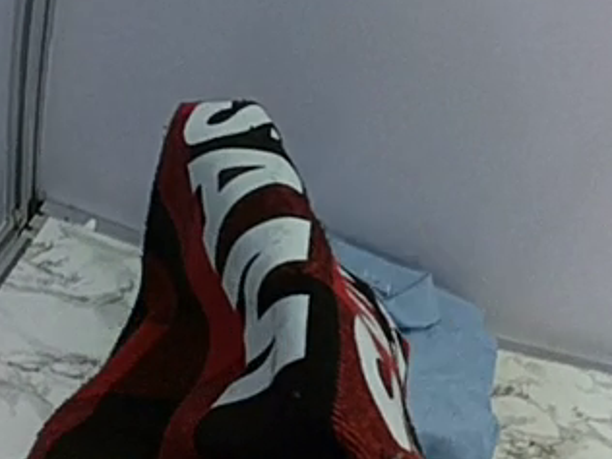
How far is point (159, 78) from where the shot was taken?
2.050ft

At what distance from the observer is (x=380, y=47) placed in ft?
1.89

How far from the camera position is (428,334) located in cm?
62.2

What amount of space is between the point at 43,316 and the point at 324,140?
33.0 cm

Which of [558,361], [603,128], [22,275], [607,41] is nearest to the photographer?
[607,41]

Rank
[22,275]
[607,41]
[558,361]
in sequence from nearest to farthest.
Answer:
[607,41]
[22,275]
[558,361]

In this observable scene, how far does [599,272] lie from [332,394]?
2.257 ft

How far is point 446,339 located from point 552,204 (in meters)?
0.18

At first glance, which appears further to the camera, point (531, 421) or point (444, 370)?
point (531, 421)

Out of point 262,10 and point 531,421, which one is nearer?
point 262,10

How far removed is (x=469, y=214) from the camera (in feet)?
2.21

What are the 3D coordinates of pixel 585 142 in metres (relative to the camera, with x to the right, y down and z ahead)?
(0.278, -0.083, 0.605)

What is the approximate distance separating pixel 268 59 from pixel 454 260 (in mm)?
301

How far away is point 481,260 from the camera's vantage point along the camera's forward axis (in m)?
0.71

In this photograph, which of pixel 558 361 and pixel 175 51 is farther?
pixel 558 361

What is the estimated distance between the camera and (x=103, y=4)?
23.07 inches

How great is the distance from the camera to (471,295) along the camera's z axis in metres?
0.74

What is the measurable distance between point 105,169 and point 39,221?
105 millimetres

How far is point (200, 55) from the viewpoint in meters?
0.60

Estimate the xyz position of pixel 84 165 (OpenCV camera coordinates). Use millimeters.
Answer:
(-249, -67, 702)

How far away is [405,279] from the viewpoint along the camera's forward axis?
0.66 m

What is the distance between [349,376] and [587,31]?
0.54 m

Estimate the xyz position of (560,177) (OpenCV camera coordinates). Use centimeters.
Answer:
(26.0, -5.1, 63.2)
